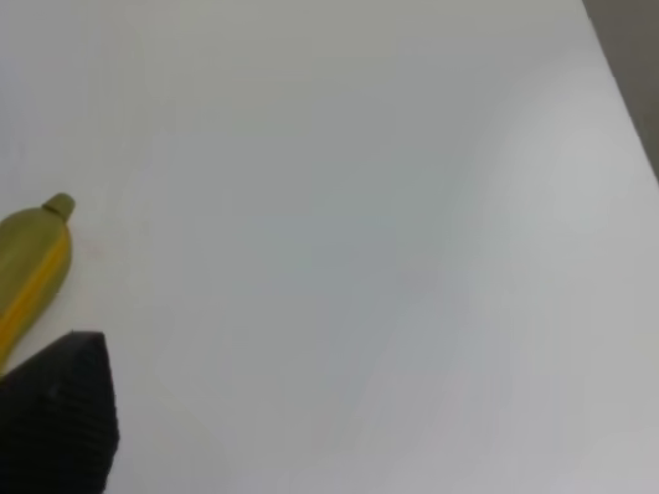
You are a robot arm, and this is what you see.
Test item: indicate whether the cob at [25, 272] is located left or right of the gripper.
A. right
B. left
B.
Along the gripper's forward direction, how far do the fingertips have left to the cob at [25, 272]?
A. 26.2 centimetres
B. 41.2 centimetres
A.
